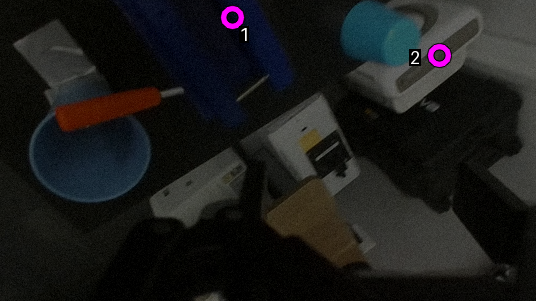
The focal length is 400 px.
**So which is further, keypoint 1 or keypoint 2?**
keypoint 2

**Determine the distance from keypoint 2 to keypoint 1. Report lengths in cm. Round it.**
91 cm

